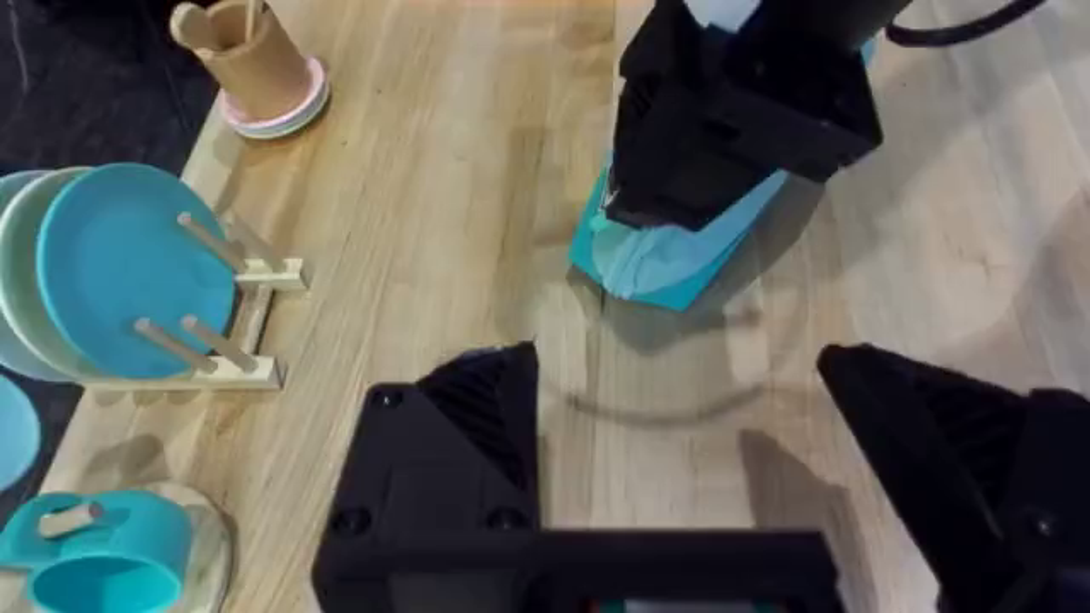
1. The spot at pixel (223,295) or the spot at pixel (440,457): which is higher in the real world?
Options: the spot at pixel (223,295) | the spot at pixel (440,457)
the spot at pixel (440,457)
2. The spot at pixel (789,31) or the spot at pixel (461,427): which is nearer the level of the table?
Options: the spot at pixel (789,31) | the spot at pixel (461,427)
the spot at pixel (789,31)
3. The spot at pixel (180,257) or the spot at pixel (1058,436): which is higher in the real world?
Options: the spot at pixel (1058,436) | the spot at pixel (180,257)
the spot at pixel (1058,436)
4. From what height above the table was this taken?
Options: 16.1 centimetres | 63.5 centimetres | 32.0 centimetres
32.0 centimetres
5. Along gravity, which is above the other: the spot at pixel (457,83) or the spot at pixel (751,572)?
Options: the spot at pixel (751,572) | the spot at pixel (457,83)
the spot at pixel (751,572)
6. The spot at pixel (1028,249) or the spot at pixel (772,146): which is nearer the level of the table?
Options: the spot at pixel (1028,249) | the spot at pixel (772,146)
the spot at pixel (1028,249)
